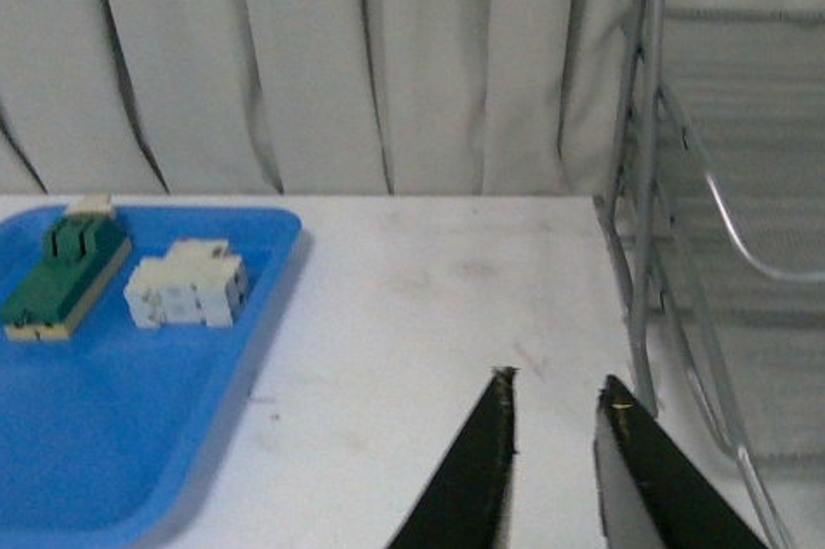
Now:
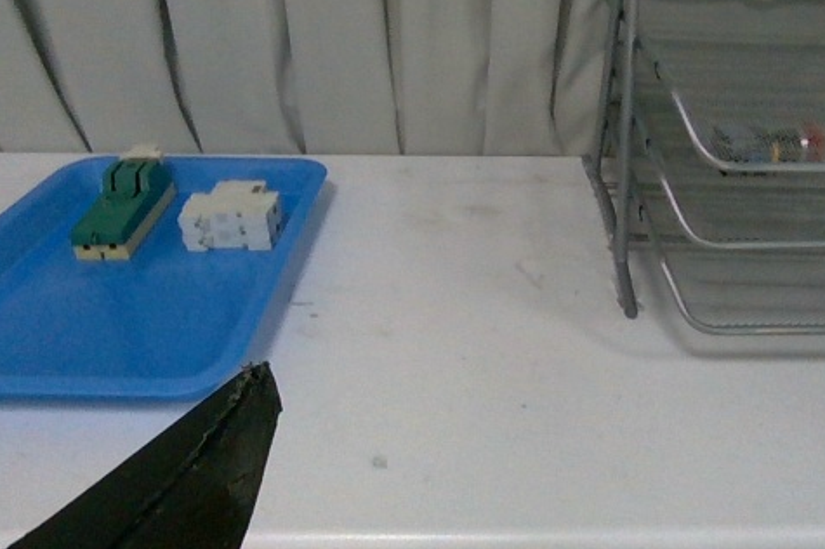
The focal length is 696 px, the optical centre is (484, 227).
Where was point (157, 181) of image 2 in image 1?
[106, 240]
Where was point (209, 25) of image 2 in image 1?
[165, 57]
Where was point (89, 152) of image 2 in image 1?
[43, 193]
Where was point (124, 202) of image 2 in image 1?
[65, 269]
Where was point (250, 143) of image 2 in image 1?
[220, 184]
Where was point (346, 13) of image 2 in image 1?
[320, 42]
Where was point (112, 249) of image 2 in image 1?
[47, 328]
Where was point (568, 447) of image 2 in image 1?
out of view
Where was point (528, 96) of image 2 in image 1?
[532, 133]
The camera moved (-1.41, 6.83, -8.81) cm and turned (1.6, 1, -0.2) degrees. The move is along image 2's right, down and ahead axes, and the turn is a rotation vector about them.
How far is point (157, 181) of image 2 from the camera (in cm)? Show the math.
Match in image 1: (106, 240)
Lens distortion: small
With the camera's turn undone = (106, 240) rotated by (-1.6, -1, 0.2) degrees = (90, 258)
Disparity in y = 258 - 181 = 77 px
Pixels from centre = 258 - 227 = 31 px
Depth = (focal length * move down - pixels from centre * move ahead) / disparity = (696 * 6.83 - 31 * (-8.81)) / 77 = (4753.68 - (-273.11)) / 77 = 5026.79 / 77 = 65.3 cm
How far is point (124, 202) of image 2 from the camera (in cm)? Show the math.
Match in image 1: (65, 269)
Lens distortion: small
With the camera's turn undone = (65, 269) rotated by (-1.6, -1, 0.2) degrees = (47, 288)
Disparity in y = 288 - 202 = 86 px
Pixels from centre = 288 - 227 = 61 px
Depth = (focal length * move down - pixels from centre * move ahead) / disparity = (696 * 6.83 - 61 * (-8.81)) / 86 = (4753.68 - (-537.41)) / 86 = 5291.09 / 86 = 61.5 cm
